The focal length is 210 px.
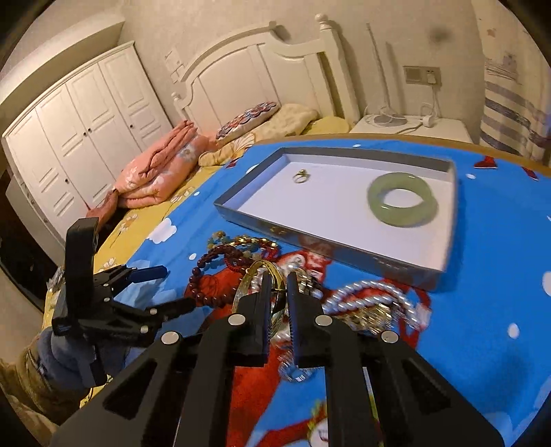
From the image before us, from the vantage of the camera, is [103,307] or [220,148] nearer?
[103,307]

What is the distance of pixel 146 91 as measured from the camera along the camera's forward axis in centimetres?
160.2

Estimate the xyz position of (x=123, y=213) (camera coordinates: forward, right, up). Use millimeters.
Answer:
(1172, -1043, 93)

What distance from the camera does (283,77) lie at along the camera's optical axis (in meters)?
0.948

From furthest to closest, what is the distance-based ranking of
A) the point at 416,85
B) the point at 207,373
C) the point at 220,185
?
the point at 416,85, the point at 220,185, the point at 207,373

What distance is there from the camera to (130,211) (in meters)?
1.148

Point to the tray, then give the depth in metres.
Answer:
[427, 272], 0.122 metres

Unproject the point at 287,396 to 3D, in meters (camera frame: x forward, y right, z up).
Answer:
(0.120, 0.008, -0.125)

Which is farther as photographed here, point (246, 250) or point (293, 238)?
point (246, 250)

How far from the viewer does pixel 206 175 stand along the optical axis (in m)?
1.010

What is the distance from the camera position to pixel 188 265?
27.1 centimetres

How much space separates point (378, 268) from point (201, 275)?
19.9 cm

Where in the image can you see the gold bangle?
[244,285]

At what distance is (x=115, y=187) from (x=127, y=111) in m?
1.125

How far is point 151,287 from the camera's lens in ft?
0.860

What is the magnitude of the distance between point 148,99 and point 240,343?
252.0cm

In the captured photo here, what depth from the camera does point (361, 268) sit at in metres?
0.176

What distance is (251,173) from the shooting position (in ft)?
1.111

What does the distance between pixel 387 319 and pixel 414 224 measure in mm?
108
